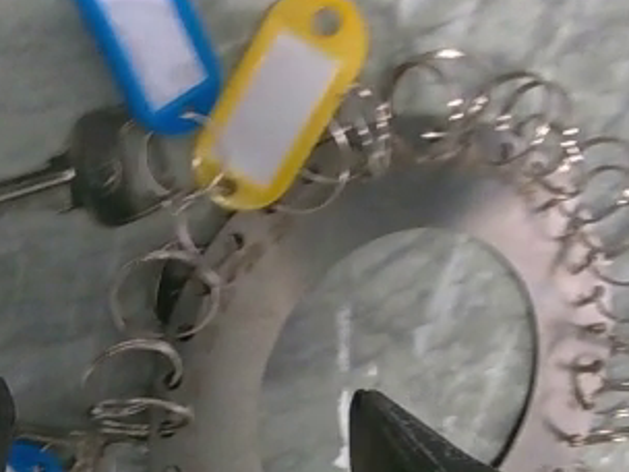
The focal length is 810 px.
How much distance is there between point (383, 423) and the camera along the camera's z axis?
12.0 centimetres

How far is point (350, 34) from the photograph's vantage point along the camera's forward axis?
6.81 inches

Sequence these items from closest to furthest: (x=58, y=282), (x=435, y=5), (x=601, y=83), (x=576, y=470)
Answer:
(x=58, y=282) < (x=435, y=5) < (x=601, y=83) < (x=576, y=470)

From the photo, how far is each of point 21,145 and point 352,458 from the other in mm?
87

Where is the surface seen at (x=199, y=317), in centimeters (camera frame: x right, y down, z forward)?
(-2.6, 1.9, 18.1)

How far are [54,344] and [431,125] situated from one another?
0.102 metres

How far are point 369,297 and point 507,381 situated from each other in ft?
0.183

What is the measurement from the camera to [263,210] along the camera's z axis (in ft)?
0.600

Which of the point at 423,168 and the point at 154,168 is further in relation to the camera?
the point at 423,168

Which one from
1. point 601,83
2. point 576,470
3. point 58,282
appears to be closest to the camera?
point 58,282

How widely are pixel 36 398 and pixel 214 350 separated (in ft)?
0.137

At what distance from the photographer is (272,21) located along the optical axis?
171 millimetres

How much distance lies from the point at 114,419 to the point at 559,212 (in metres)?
0.130

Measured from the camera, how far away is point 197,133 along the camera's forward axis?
0.566 feet

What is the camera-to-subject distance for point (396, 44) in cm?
19.3

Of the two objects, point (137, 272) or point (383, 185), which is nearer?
point (137, 272)

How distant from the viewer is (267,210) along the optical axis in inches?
7.22

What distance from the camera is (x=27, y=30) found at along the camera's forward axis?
153mm

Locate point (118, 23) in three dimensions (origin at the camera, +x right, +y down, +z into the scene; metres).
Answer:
(-0.038, -0.041, 0.156)

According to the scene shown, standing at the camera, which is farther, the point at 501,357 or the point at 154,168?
the point at 501,357

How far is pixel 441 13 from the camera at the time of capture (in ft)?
0.646

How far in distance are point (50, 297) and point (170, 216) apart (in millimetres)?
31

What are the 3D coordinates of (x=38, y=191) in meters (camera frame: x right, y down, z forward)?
(-0.055, -0.009, 0.159)
